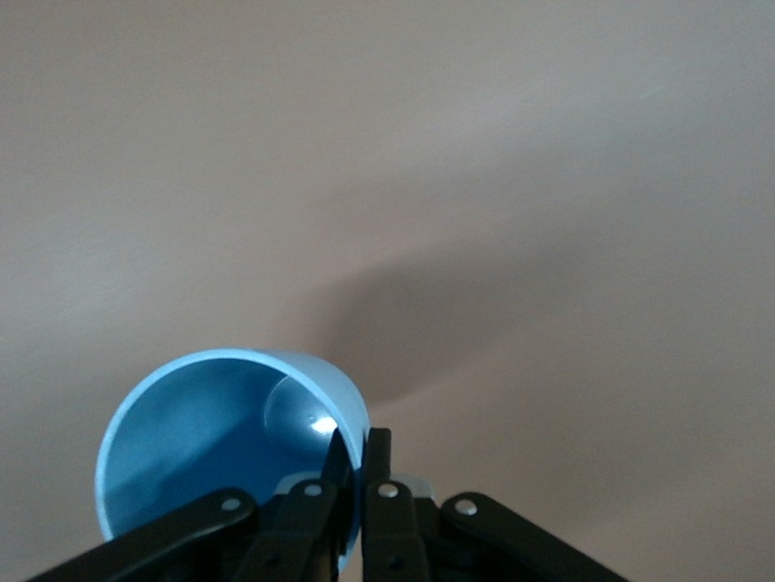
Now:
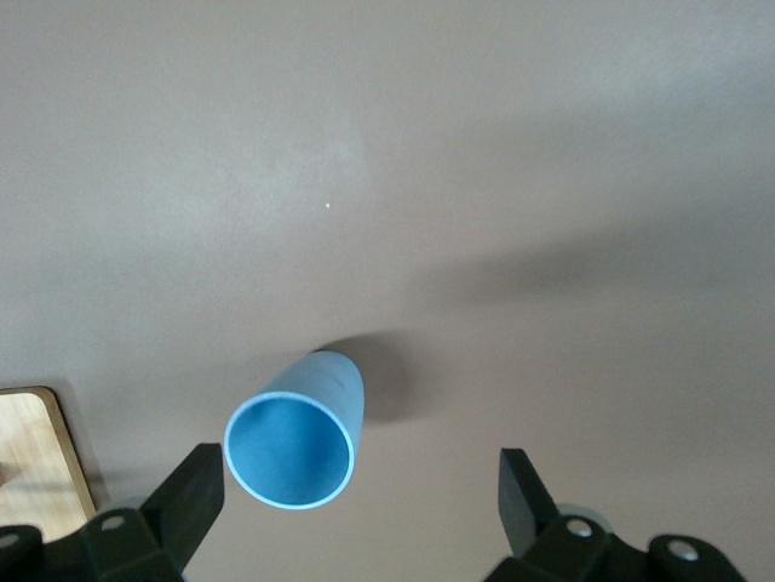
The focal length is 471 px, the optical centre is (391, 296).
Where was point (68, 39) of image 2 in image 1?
out of view
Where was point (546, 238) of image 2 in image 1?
[277, 341]
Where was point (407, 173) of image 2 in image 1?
[88, 291]
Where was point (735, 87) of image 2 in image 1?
[435, 160]
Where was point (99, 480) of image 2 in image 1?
out of view
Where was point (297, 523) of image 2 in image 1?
out of view
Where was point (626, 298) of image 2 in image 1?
[383, 392]
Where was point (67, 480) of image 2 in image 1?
out of view
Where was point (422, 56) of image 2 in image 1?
[77, 153]
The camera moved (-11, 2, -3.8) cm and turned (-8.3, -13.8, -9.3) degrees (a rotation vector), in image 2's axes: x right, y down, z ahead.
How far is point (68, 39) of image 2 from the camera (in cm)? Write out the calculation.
Same point in image 1: out of view, so can't triangulate
Depth by eye ≈ 32.4 cm
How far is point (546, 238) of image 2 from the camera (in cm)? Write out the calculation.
Same point in image 1: (277, 341)
Lens distortion: small
Corrected for the turn = (277, 341) rotated by (8.3, 13.8, 9.3) degrees = (392, 263)
Disparity in x = 392 - 546 = -154 px
Pixels from centre = 392 - 391 = 1 px
Depth = (focal length · move right - pixels from centre · move ahead) / disparity = (471 · (-11) - 1 · (-3.8)) / (-154) = (-5181 - (-3.8)) / (-154) = -5177.2 / (-154) = 33.6 cm
